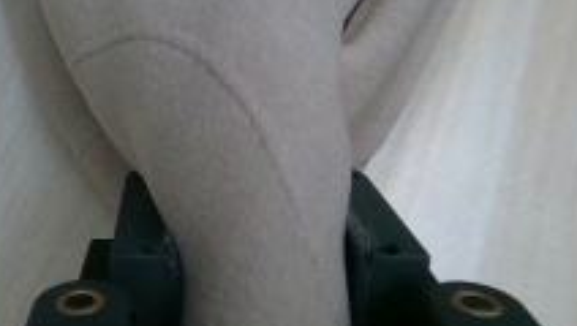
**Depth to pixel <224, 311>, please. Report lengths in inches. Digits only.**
3.1

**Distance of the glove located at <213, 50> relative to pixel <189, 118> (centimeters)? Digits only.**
1.1

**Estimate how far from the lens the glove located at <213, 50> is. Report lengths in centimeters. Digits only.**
8.7

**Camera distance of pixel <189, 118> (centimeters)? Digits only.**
8.5

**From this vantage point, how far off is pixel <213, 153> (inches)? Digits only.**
3.3

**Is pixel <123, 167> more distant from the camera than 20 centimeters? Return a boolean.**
False

